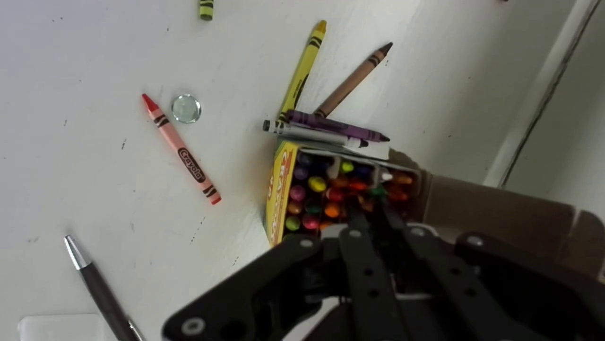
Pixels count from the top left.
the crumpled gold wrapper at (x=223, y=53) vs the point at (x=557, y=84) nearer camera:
Not visible
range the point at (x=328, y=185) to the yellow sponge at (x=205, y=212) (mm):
Not in this picture
